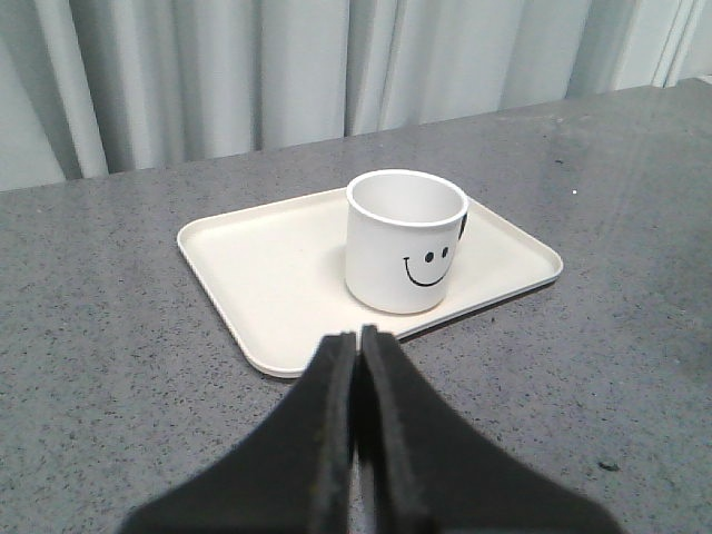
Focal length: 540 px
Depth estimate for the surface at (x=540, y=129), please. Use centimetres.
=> Somewhere near 82.9 centimetres.
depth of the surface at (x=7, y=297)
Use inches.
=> It's about 16.4 inches away.
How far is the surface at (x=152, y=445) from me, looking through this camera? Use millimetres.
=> Roughly 317 millimetres.
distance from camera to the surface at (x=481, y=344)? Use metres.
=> The surface at (x=481, y=344) sits about 0.412 metres away.
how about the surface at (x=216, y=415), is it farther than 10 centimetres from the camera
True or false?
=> True.
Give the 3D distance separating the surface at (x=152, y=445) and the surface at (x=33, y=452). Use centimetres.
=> Somewhere around 6.4 centimetres.
